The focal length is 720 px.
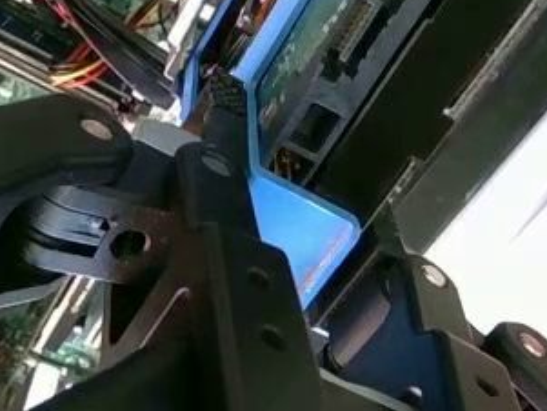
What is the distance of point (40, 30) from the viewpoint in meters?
0.34

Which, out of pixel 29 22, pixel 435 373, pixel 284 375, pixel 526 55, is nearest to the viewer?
pixel 284 375

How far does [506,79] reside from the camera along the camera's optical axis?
21.0 cm

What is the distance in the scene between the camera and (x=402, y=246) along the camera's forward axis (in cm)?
13.4

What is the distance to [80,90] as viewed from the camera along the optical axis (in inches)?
14.24

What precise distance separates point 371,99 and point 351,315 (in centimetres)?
4.0

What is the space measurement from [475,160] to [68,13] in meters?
0.17

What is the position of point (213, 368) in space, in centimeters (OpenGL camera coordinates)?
(-0.6, -1.7, -7.5)

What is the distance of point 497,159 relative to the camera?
0.22 meters

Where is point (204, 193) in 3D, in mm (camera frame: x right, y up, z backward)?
(-11, 2, -111)

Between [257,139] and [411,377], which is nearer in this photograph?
[411,377]

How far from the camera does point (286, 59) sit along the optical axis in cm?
15.0

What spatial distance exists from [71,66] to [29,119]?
209mm

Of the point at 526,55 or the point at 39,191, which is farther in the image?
the point at 526,55

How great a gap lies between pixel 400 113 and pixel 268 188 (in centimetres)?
2.9

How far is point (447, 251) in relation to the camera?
17.88 inches

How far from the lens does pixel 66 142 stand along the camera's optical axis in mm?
100

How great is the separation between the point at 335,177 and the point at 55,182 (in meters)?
0.06

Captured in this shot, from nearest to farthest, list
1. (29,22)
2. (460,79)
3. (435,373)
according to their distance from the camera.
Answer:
(435,373)
(460,79)
(29,22)

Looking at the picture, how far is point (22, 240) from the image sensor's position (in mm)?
102

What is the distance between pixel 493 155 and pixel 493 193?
221 mm

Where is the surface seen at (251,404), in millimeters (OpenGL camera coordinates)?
(-2, -19, -70)

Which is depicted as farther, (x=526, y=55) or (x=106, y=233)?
(x=526, y=55)
